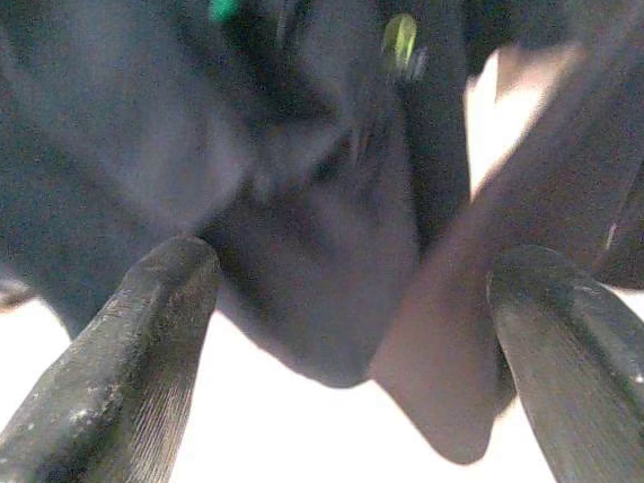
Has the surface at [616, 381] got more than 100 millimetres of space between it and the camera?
no
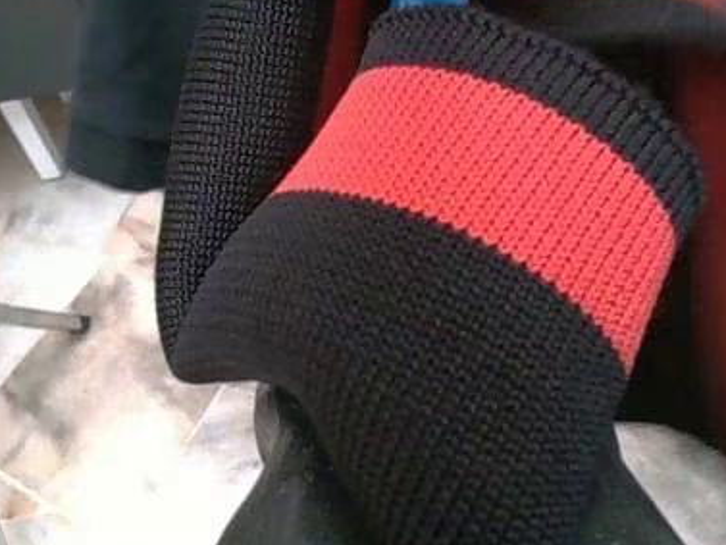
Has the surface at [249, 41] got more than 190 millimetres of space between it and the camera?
no
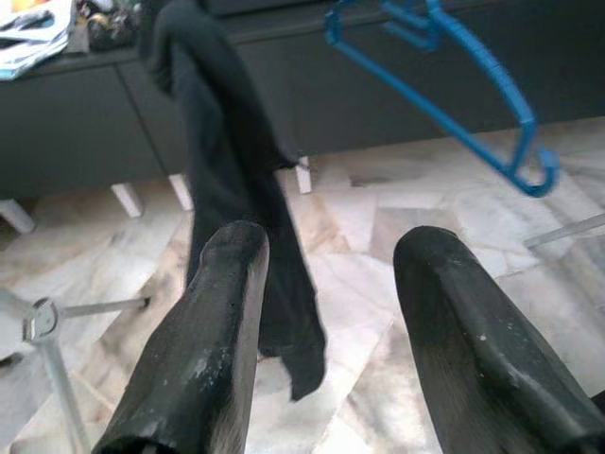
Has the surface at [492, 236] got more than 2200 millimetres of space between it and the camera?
no
